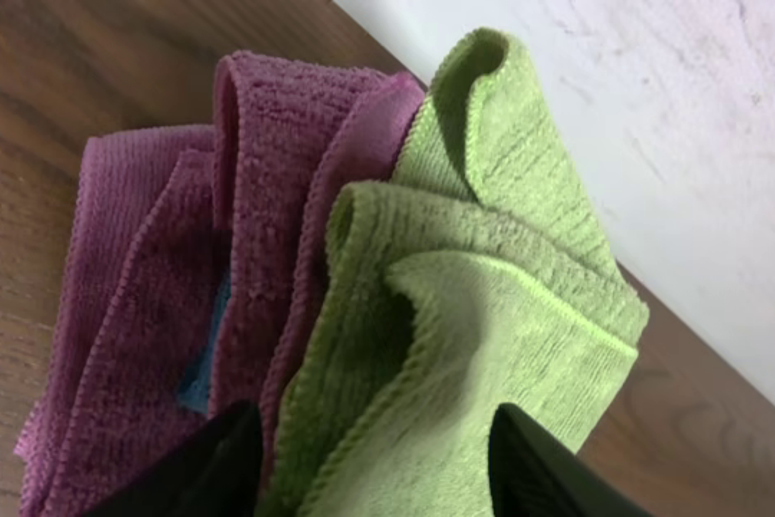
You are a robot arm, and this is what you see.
left/right distance from the fingertips to the blue cloth at pixel (194, 382)

Left by 5.4 cm.

tcp to the blue cloth at pixel (194, 382) along the approach axis, how far

4.2 cm.

What forward advance puts the fingertips level with the green cloth at pixel (485, 310)?

3.0 cm.

What left-right shift would put the TCP in line with the green cloth at pixel (485, 310)?

Right by 3.0 cm.

